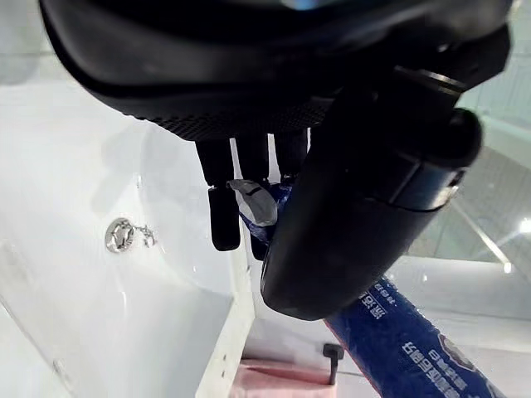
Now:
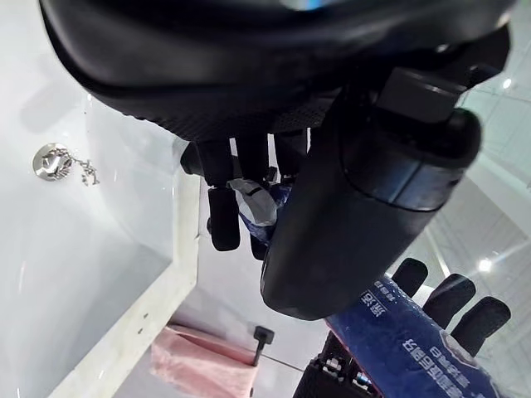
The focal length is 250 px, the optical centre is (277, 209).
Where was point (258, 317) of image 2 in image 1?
[322, 335]
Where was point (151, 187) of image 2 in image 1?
[204, 235]
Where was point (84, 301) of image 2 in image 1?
[171, 356]
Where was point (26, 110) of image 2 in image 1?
[93, 196]
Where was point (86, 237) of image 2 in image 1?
[157, 295]
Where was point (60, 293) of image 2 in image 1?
[149, 353]
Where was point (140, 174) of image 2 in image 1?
[192, 225]
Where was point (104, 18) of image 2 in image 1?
on the gripper
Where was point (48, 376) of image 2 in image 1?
out of view
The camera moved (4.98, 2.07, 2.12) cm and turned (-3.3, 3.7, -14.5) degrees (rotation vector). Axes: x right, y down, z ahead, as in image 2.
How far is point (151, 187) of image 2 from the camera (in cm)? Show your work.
In image 1: (204, 235)
Lens distortion: small
With the camera's turn undone = (204, 235) rotated by (3.3, -3.7, 14.5) degrees = (184, 200)
Shift in x = 184 - 151 = 33 px
Pixels from centre = 184 - 277 = -93 px
Depth = (focal length * move right - pixels from centre * move ahead) / shift = (250 * 4.98 - (-93) * 2.12) / 33 = (1245 - (-197.16)) / 33 = 1442.16 / 33 = 43.7 cm
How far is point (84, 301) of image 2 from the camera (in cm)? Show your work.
In image 1: (171, 356)
Lens distortion: small
With the camera's turn undone = (171, 356) rotated by (3.3, -3.7, 14.5) degrees = (123, 309)
Shift in x = 123 - 84 = 39 px
Pixels from centre = 123 - 277 = -154 px
Depth = (focal length * move right - pixels from centre * move ahead) / shift = (250 * 4.98 - (-154) * 2.12) / 39 = (1245 - (-326.48)) / 39 = 1571.48 / 39 = 40.3 cm
